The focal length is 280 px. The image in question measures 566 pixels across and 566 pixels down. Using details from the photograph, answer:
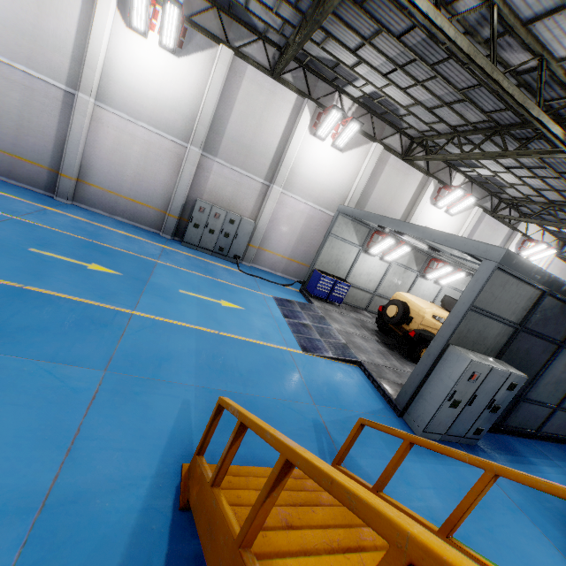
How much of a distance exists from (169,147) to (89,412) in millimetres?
11241

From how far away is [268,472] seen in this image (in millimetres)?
3840

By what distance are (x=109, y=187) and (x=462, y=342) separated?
13751mm

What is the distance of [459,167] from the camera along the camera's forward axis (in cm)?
1566

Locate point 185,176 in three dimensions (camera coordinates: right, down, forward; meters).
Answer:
(-4.23, -4.62, 12.26)

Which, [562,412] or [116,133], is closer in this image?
[562,412]

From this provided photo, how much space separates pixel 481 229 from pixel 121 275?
19.9 metres

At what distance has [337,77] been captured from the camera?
468 inches

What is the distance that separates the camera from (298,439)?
4898mm

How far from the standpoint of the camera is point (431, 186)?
15508 millimetres

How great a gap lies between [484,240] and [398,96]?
11.7 meters

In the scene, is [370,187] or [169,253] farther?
[370,187]

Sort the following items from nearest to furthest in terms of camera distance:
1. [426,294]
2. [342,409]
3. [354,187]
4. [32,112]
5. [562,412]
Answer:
1. [342,409]
2. [562,412]
3. [32,112]
4. [354,187]
5. [426,294]

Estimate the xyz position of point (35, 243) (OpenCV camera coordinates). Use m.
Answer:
(-6.47, -1.03, 7.40)

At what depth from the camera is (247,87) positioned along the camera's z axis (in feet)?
38.9

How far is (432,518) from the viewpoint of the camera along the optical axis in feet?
14.9

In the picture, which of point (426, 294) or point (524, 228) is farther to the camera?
point (524, 228)

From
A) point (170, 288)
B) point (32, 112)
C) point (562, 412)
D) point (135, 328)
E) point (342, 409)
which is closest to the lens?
point (135, 328)

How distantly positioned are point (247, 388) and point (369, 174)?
12.7m

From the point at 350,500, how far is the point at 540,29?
9880 millimetres

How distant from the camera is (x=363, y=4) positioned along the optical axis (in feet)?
25.3

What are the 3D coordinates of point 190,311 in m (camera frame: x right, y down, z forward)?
(-2.45, 0.76, 7.50)

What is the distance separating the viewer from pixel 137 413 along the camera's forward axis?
4.07m
